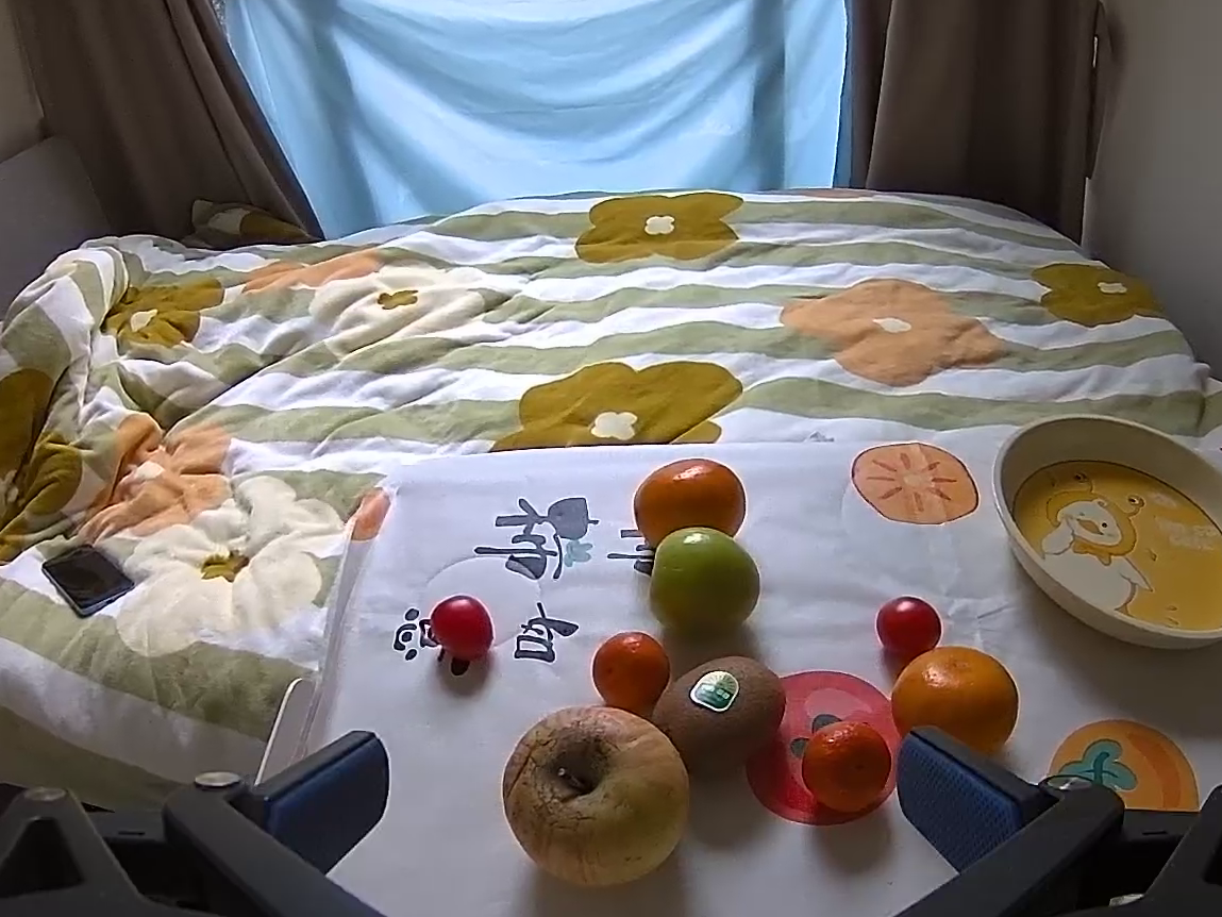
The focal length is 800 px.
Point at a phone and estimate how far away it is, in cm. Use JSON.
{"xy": [87, 579], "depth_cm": 75.6}
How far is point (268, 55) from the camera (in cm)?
134.4
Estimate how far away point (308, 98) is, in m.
1.43
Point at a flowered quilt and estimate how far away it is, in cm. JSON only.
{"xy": [548, 331], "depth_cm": 106.4}
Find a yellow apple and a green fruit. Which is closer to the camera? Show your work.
Yellow apple: at (595, 795), depth ≈ 29.0 cm
Green fruit: at (704, 576), depth ≈ 38.8 cm
Comparison: 29.0 < 38.8
Answer: yellow apple
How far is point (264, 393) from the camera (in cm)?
101.4
